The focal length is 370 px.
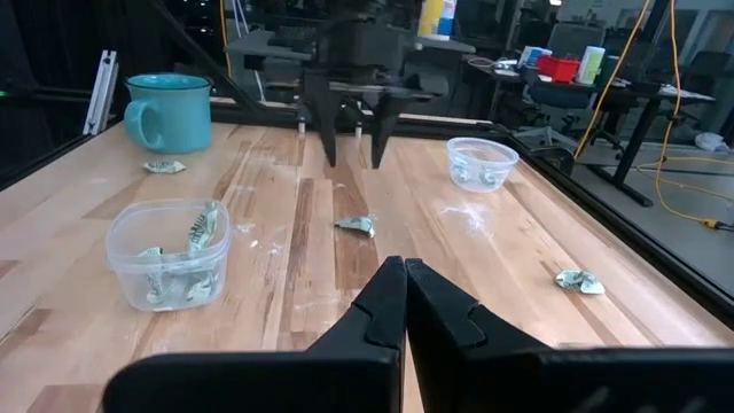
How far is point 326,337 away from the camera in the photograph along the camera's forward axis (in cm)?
6.2

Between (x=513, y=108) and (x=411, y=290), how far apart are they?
146.36 inches

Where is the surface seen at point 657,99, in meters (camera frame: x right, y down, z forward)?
(2.178, -0.835, 2.816)

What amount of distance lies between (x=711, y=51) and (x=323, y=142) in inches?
201.98

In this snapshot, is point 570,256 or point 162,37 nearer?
point 570,256

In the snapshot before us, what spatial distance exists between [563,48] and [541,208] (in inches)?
116.20

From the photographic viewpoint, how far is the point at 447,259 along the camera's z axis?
39.0 centimetres

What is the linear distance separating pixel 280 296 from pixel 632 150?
3.583 meters

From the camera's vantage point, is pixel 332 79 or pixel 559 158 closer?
pixel 332 79

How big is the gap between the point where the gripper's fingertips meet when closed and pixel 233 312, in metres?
0.227

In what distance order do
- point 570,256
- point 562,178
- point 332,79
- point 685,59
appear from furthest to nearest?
1. point 685,59
2. point 562,178
3. point 570,256
4. point 332,79

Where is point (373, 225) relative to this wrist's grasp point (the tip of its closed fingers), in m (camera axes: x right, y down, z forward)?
(-0.011, 0.002, 0.326)

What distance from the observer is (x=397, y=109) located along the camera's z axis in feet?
1.234

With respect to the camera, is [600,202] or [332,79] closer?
[332,79]

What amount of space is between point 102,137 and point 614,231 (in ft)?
2.468

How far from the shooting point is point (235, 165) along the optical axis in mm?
536

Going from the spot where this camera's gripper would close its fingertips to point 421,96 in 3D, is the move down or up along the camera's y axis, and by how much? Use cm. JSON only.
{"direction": "up", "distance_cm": 13.1}

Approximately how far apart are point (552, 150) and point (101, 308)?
27.62 inches

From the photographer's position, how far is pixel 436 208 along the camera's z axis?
0.492 metres

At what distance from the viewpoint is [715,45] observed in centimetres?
375.7

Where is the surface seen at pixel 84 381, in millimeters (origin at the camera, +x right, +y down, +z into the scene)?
(-179, 107, 227)

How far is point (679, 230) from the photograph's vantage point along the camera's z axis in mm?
2533

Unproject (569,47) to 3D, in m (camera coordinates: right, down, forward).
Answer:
(1.535, -1.258, 2.886)

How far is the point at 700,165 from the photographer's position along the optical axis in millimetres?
3911

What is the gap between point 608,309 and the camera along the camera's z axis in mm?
349

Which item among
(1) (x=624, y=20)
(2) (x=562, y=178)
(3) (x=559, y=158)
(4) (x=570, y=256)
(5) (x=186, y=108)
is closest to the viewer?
(4) (x=570, y=256)

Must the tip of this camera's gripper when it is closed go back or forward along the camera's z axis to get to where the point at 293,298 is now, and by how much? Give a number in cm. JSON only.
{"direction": "forward", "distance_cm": 20.4}
